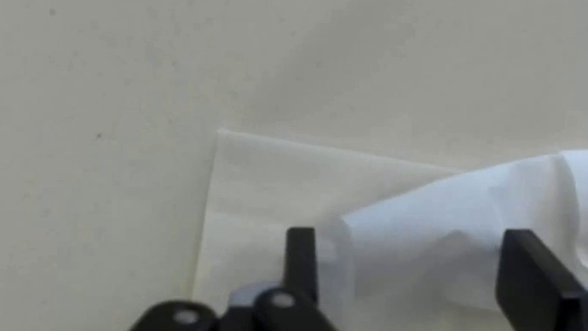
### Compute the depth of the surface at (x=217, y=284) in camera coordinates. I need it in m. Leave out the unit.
0.178

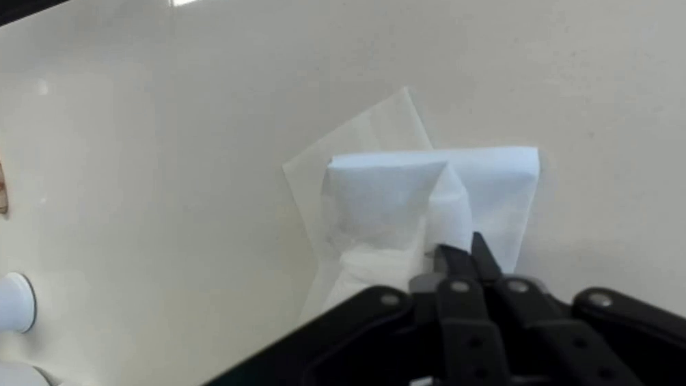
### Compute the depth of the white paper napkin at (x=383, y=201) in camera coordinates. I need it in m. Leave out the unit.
0.210

